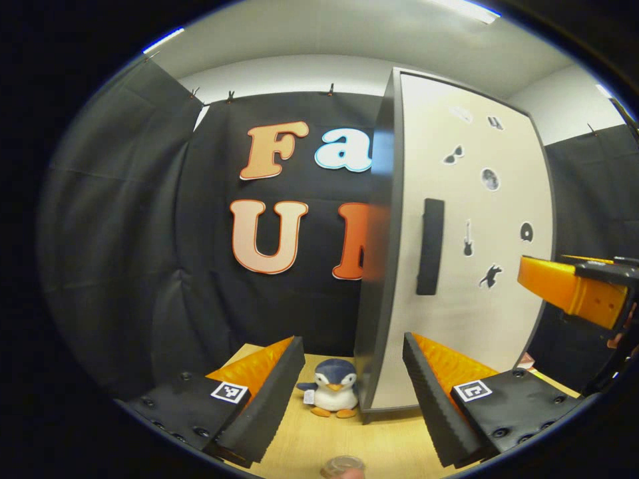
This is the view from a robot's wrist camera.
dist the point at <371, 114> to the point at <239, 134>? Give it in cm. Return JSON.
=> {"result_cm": 63.8}
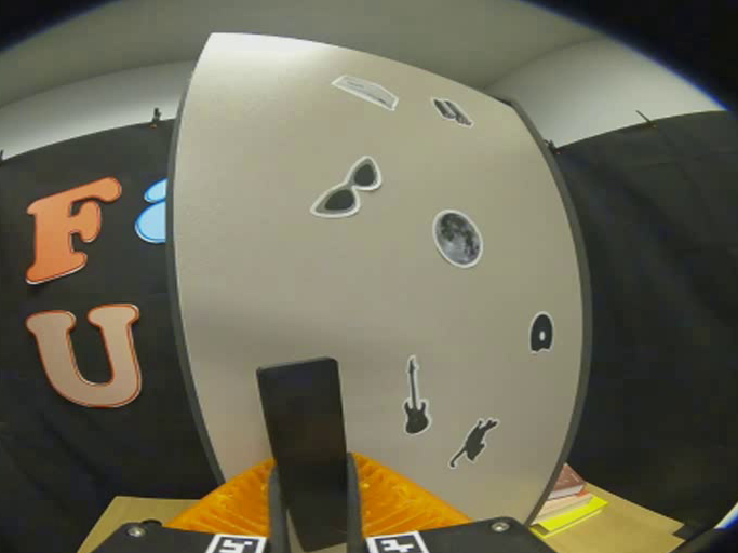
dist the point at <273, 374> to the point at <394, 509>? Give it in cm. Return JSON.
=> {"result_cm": 7.6}
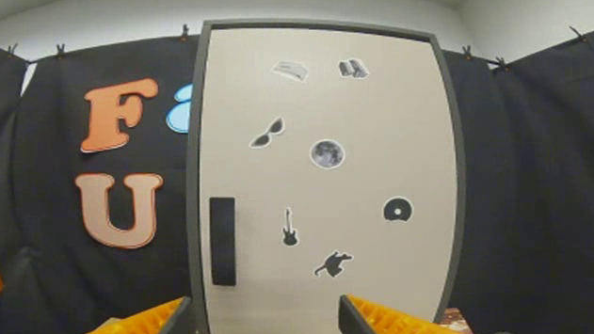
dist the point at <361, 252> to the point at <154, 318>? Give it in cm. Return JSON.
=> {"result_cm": 31.3}
